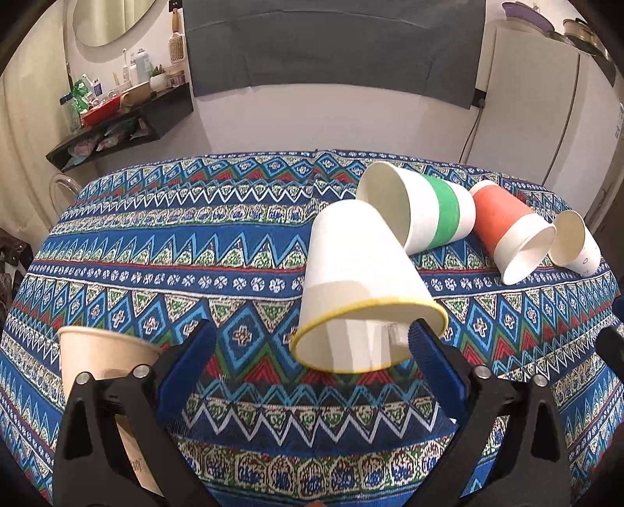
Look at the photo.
What is the distance between the camera and the point at (204,340) in mm? Roughly is fine.
95
which one closer to camera, the point at (298,226) or the point at (345,438)?
point at (345,438)
From the camera, how far is the point at (356,293) in mm? Roughly is fine.
89
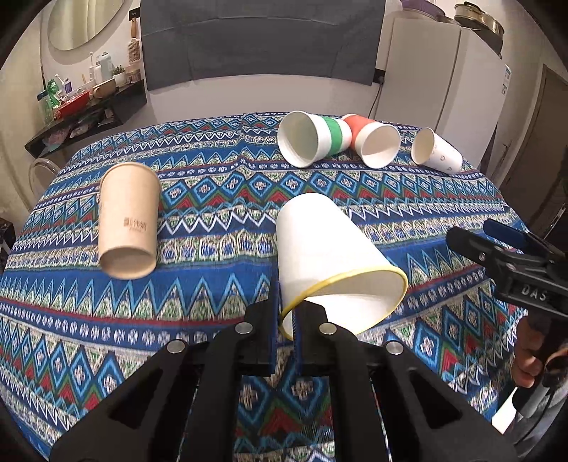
What is the distance between the camera and the point at (318,62) in mm? Roughly is fine.
814
which one closer to camera, the point at (323,85) or the point at (130,299)?
point at (130,299)
From the camera, how far is the point at (423,352) in mm? Roughly is fine.
130
